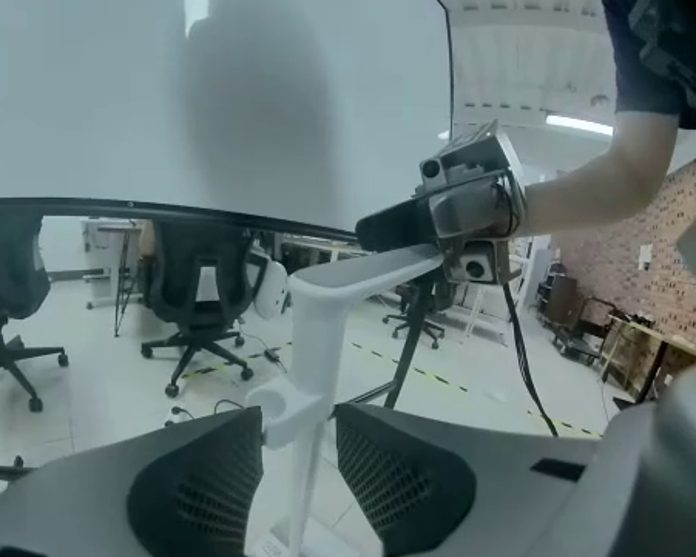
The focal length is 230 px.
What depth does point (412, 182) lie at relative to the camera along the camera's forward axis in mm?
537

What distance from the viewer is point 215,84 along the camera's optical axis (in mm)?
211

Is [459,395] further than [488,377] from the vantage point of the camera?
No

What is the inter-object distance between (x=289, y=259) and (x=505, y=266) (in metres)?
2.34

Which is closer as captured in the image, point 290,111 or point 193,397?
point 290,111

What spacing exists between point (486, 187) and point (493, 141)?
0.06m

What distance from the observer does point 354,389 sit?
1305 millimetres

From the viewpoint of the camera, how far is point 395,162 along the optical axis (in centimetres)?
47.9

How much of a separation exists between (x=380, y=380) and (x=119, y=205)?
5.118 feet

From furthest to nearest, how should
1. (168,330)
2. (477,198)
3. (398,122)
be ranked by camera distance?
(168,330), (398,122), (477,198)

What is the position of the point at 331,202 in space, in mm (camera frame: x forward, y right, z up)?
(384, -26, 128)

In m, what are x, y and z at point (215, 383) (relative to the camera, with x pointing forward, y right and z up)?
(1.022, -0.677, -0.561)

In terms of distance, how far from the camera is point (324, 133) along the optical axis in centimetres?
34.3

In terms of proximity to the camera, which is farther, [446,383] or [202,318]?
[446,383]

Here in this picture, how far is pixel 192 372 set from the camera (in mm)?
1035

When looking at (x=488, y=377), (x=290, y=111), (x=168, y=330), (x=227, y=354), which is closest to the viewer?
(x=290, y=111)

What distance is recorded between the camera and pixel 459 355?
2111mm

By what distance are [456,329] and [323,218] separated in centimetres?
300.0

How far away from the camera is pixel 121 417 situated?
584 mm

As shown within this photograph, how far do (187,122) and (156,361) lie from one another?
1.38 meters

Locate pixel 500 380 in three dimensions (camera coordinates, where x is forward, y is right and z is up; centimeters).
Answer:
(175.1, 129.9, -81.8)

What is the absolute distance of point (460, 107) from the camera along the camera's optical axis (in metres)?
2.80

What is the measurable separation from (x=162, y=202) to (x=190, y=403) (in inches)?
41.22
